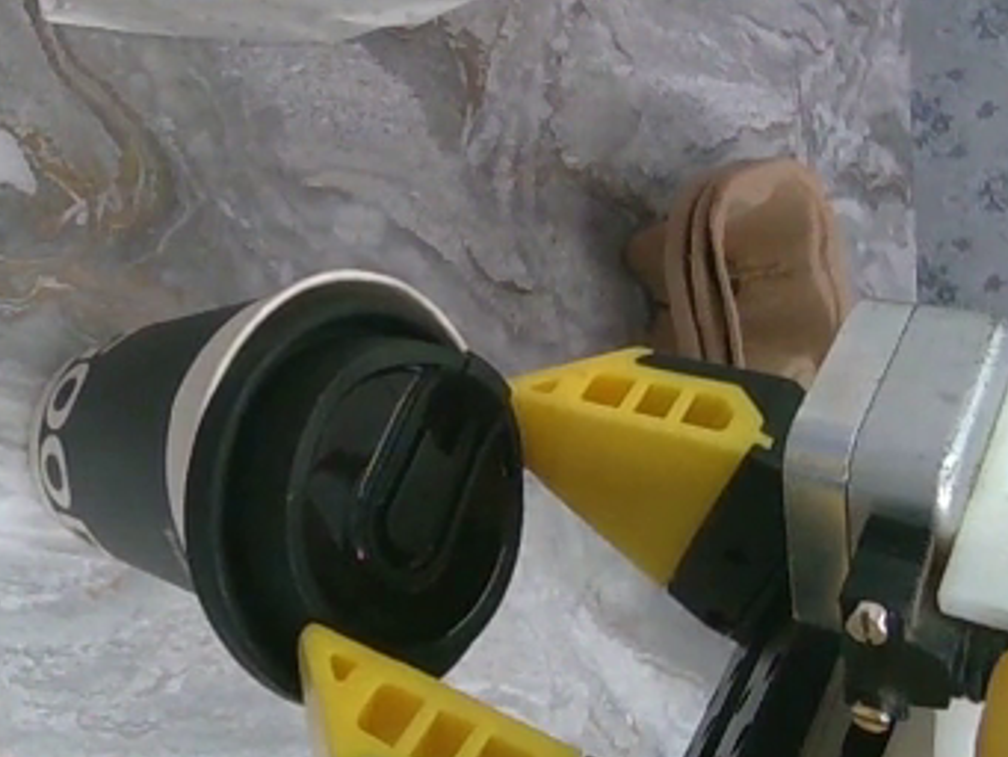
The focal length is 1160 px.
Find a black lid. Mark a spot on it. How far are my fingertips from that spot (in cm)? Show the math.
Where the fingertips would meet: at (391, 725), depth ≈ 9.3 cm
Black lid: at (370, 507), depth ≈ 24.2 cm
Ahead = object depth − fingertip depth = 24.2 − 9.3 = 14.9 cm
Right of the fingertips ≈ -0.2 cm
Down from the fingertips ≈ 1.0 cm
Straight-line distance = √(ahead² + right² + down²) = √(14.9² + (-0.2)² + 1.0²) = 14.9 cm
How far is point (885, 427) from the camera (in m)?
0.16
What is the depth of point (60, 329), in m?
0.34
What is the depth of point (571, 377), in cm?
26.8
